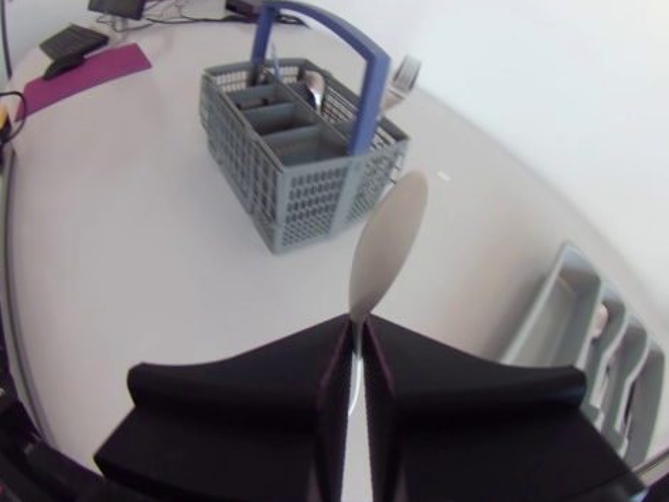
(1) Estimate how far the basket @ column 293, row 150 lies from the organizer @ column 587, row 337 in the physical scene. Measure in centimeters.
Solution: 38.9
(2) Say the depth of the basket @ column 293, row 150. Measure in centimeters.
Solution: 29.8
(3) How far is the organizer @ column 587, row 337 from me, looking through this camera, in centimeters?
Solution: 28.0
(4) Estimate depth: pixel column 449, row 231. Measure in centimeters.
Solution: 41.6
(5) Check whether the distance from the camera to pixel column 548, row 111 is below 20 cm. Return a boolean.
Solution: False
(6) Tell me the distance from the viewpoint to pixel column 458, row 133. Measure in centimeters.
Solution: 61.1
